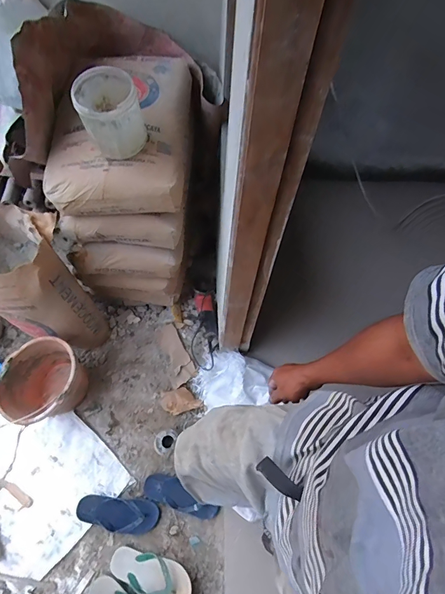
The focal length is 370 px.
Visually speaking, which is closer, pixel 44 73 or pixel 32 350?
pixel 44 73

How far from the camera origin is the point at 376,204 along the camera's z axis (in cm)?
171.1

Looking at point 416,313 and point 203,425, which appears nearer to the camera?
point 416,313

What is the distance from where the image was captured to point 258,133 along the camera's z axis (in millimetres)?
514

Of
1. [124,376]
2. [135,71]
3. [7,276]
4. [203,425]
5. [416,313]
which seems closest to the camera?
[416,313]

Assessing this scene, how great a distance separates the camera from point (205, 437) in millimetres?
686

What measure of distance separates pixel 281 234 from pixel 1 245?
0.93 metres

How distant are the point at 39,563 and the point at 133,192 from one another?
1149mm

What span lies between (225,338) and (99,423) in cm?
53.9

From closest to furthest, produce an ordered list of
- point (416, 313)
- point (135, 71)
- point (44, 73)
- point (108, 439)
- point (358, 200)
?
point (416, 313)
point (44, 73)
point (135, 71)
point (108, 439)
point (358, 200)

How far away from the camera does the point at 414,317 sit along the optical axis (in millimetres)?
370

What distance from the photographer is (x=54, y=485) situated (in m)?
1.21

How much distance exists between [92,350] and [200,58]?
1108mm

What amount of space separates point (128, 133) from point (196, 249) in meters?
0.74

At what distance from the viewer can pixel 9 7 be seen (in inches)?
40.90

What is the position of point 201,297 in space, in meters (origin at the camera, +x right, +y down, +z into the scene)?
(-0.083, 0.004, 1.466)

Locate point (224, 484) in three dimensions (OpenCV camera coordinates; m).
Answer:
(0.003, 0.351, 0.688)

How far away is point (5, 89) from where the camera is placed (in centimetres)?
100.1

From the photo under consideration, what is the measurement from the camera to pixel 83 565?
1.12m

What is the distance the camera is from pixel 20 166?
1.04 m

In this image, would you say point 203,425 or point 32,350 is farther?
point 32,350

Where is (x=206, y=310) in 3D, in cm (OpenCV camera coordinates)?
(-6.3, 5.3, 142.6)

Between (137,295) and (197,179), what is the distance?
502 mm
